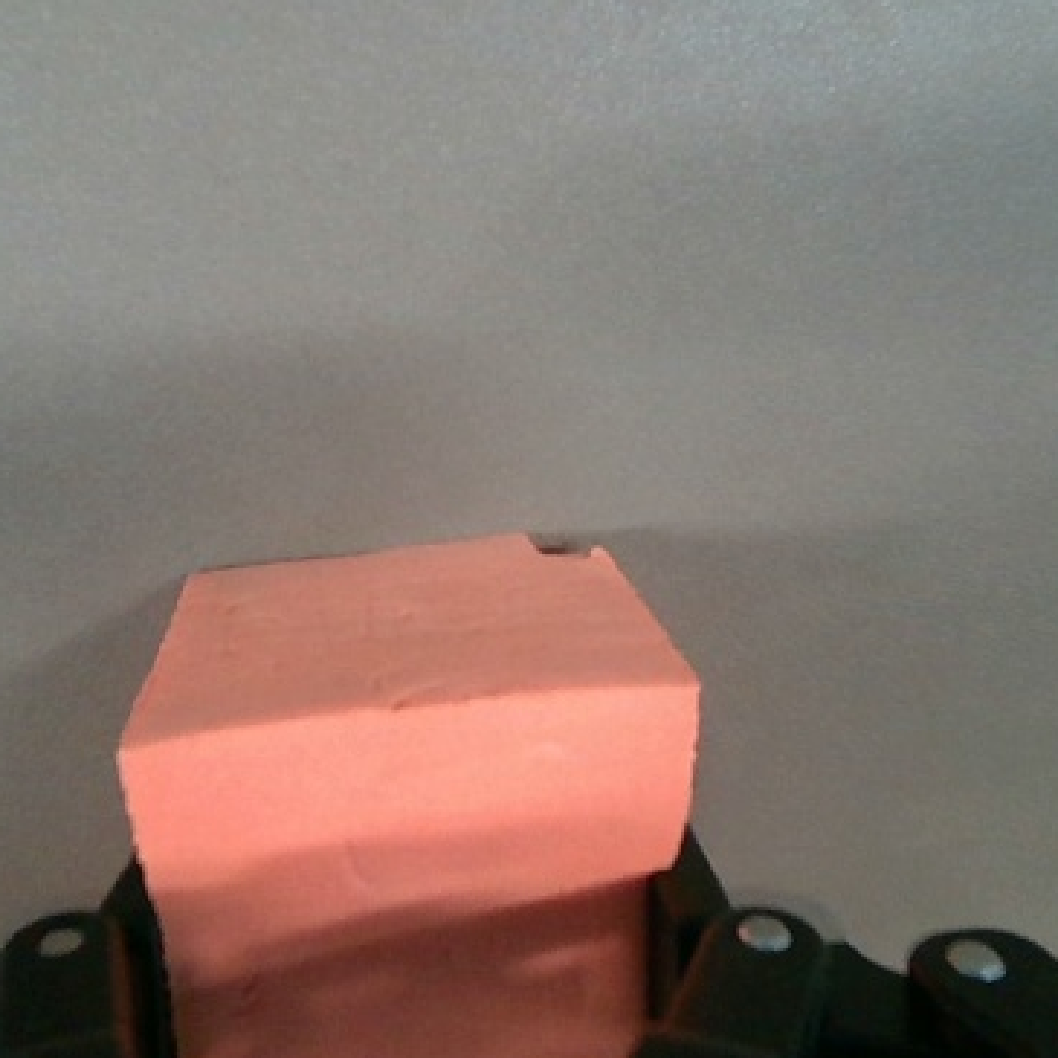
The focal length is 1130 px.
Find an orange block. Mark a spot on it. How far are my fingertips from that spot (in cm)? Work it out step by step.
Where the fingertips would meet: pixel (428, 819), depth: about 16.4 cm
Orange block: pixel (410, 766), depth: about 11.7 cm
Forward = object depth - fingertip depth = 11.7 - 16.4 = -4.7 cm
Right of the fingertips: about 0.1 cm
Down from the fingertips: about -2.3 cm
Distance = sqrt(forward^2 + right^2 + down^2) = sqrt((-4.7)^2 + 0.1^2 + (-2.3)^2) = 5.2 cm
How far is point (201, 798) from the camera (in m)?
0.115
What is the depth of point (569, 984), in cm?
12.7
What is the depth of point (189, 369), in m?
0.163
